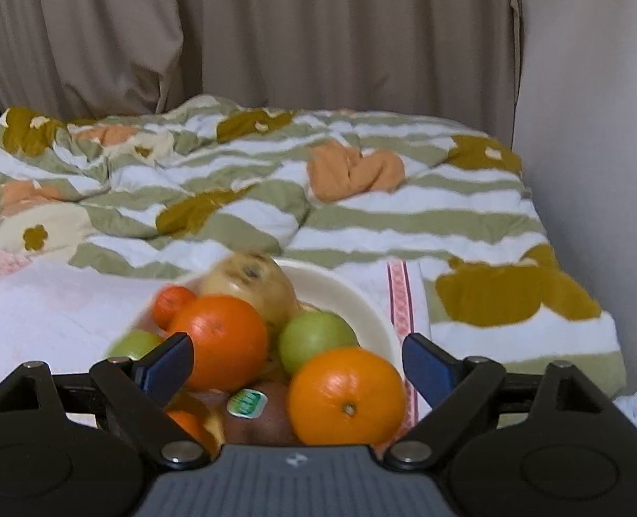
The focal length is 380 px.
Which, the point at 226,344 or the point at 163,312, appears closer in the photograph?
the point at 226,344

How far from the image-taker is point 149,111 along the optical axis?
131.9 cm

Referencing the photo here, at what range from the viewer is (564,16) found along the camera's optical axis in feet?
2.195

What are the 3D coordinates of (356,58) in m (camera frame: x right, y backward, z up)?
(0.134, -1.180, 0.664)

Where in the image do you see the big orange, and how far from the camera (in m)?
[345,395], 0.171 m

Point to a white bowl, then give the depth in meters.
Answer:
(354,294), 0.285 meters

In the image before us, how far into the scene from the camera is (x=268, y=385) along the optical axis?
21.7 centimetres

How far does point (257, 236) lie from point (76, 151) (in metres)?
0.690

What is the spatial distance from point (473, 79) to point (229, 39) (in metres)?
0.851

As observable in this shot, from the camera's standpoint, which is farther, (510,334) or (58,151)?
(58,151)

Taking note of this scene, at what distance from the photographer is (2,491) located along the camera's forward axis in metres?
0.035

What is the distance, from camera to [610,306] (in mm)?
629

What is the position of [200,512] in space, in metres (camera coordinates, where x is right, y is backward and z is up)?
(-0.015, -0.043, -0.035)

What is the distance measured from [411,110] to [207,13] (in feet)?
2.578

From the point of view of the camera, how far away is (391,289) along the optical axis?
1.109 ft

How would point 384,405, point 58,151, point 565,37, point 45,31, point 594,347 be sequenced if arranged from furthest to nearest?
point 45,31 → point 58,151 → point 565,37 → point 594,347 → point 384,405

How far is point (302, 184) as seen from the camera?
0.763 metres

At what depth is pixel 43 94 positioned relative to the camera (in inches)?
48.01

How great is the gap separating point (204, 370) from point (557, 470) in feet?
0.612
